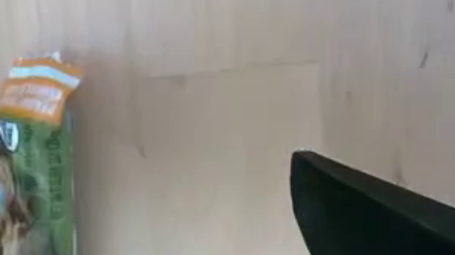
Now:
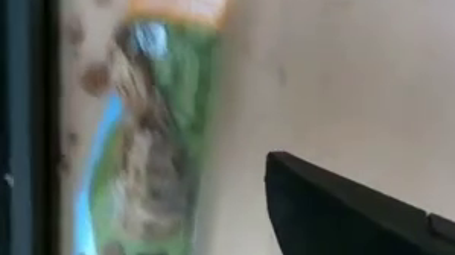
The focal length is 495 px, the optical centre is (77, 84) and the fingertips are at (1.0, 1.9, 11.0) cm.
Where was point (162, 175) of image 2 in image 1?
out of view
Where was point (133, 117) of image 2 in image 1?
[4, 206]
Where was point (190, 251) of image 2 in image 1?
out of view
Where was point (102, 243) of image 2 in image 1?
out of view
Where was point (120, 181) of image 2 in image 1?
out of view
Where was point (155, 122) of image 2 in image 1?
[21, 211]
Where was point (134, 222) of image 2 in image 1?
out of view
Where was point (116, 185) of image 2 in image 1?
out of view
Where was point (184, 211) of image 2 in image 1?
out of view
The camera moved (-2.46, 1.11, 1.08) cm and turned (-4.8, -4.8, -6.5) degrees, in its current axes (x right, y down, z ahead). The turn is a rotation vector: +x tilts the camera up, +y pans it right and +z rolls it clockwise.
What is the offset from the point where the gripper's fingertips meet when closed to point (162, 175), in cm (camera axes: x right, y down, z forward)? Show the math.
Same point in image 1: out of view, so can't triangulate
Depth ≈ 11.6 cm
Right of the camera = (x - centre x) × depth / focal length = (162 - 77) × 11.6 / 495 = 2.0 cm
Down from the camera = (y - centre y) × depth / focal length = (175 - 84) × 11.6 / 495 = 2.1 cm
From the fingertips = (right, down, depth) - fingertips = (2.0, 2.1, 11.6) - (1.0, 1.9, 11.0) = (1.0, 0.2, 0.6) cm
Between the fingers? maybe
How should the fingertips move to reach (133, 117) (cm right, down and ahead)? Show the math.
Same point in image 1: (4, 206)
Lens distortion: small
Without the rotation = (4, 206) rotated by (4.8, 4.8, 6.5) degrees = (36, 155)
Shift in x = 36 - 133 = -97 px
Pixels from centre = 36 - 77 = -41 px
Depth = (focal length × move right - pixels from centre × move ahead) / shift = (495 × (-2.46) - (-41) × 1.08) / (-97) = (-1217.7 - (-44.28)) / (-97) = -1173.42 / (-97) = 12.1 cm
Right of the camera = (x - centre x) × depth / focal length = (133 - 77) × 12.1 / 495 = 1.4 cm
Down from the camera = (y - centre y) × depth / focal length = (117 - 84) × 12.1 / 495 = 0.8 cm
From the fingertips = (right, down, depth) - fingertips = (1.4, 0.8, 12.1) - (1.0, 1.9, 11.0) = (0.4, -1.1, 1.1) cm
Between the fingers? no
